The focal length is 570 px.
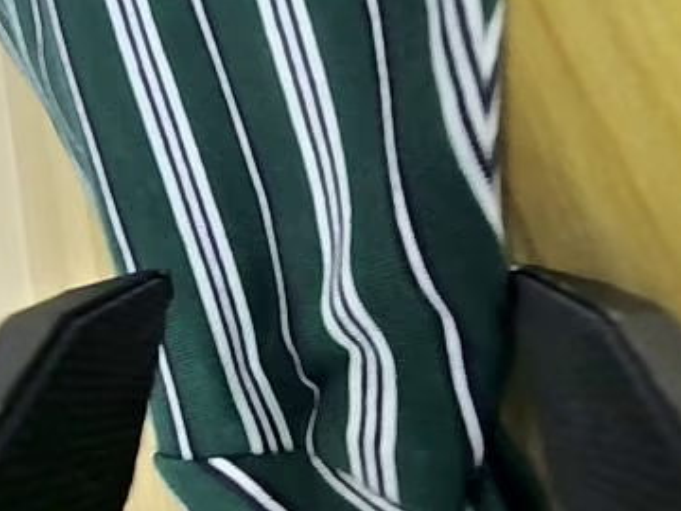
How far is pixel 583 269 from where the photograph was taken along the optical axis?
3.84 inches

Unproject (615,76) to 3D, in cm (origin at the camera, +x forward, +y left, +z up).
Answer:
(9.3, -4.5, 2.9)

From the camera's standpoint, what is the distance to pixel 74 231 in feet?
0.74

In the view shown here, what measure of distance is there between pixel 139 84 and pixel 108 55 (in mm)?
13

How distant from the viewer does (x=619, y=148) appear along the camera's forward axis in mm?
93

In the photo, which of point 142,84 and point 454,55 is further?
point 142,84

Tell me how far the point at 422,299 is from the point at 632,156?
4.1 centimetres

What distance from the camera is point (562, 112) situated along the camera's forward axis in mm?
99

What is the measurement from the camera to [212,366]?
127mm

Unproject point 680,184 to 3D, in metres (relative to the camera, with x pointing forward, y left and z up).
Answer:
(0.088, -0.051, 0.011)

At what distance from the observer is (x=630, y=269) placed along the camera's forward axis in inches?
3.69

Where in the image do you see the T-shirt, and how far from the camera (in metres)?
[256, 6], 0.119 metres

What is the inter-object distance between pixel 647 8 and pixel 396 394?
0.07 m

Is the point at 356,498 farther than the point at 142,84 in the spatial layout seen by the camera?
No

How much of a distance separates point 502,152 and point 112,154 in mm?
103

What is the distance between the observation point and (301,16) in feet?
0.36

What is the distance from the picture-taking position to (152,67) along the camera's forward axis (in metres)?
0.14
